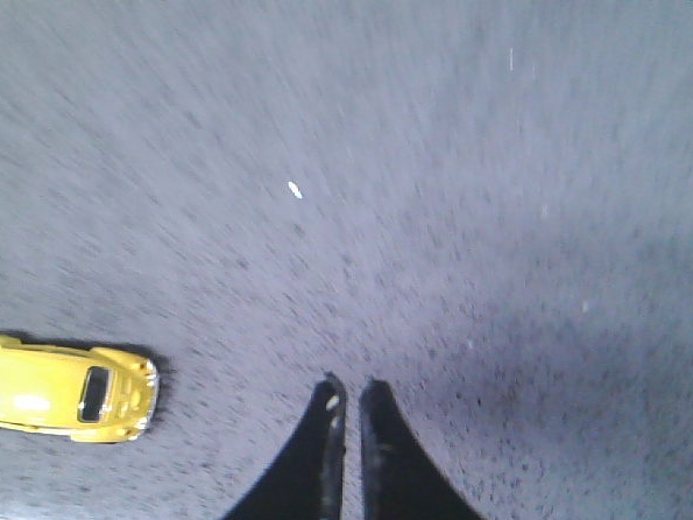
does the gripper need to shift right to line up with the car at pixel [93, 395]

No

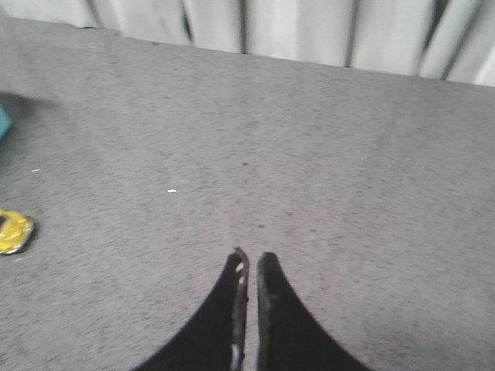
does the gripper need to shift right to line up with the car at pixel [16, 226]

No

